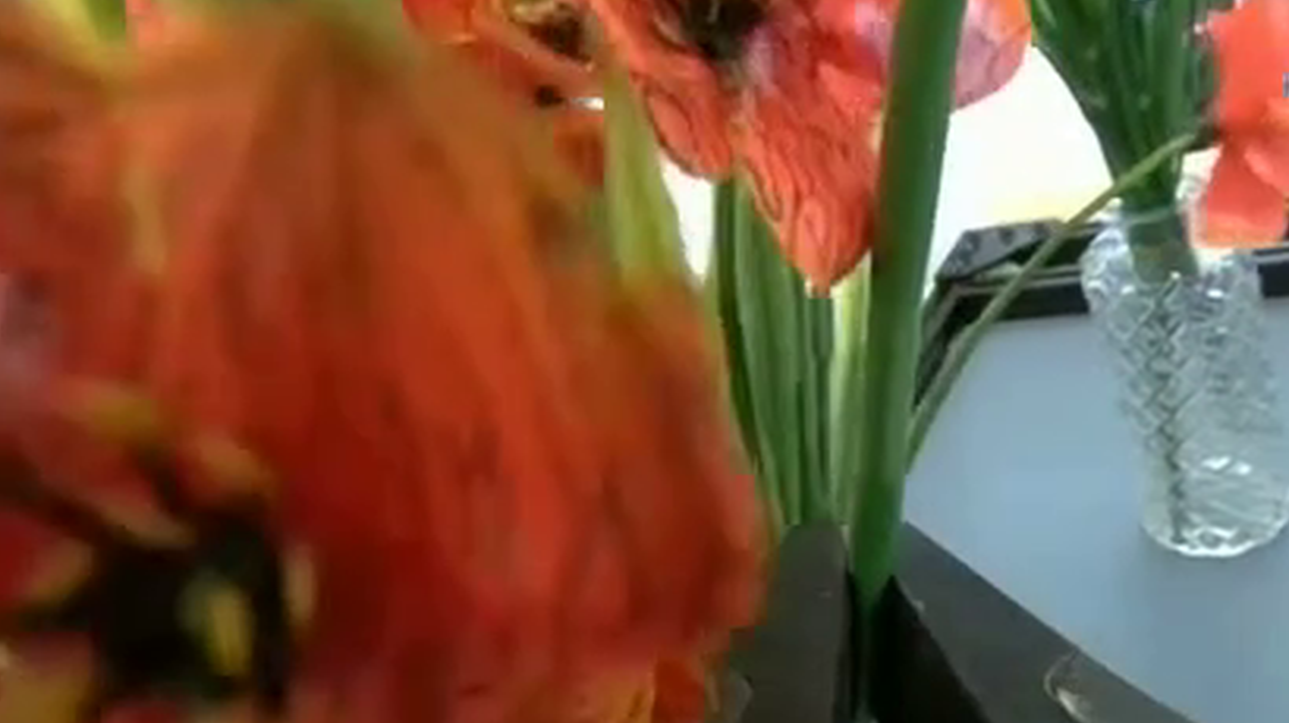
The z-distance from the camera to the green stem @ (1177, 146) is 301 mm.
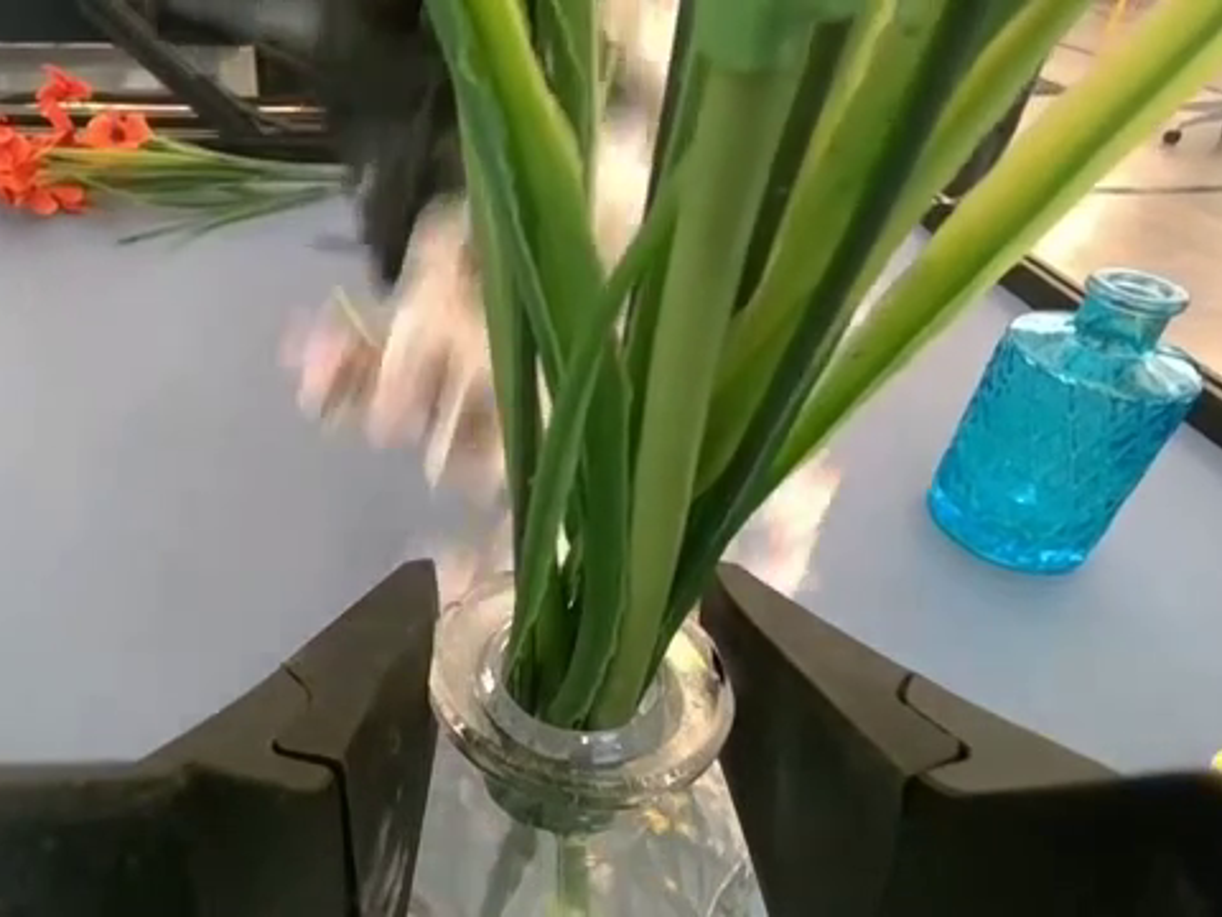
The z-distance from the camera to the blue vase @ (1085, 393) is 291 mm.
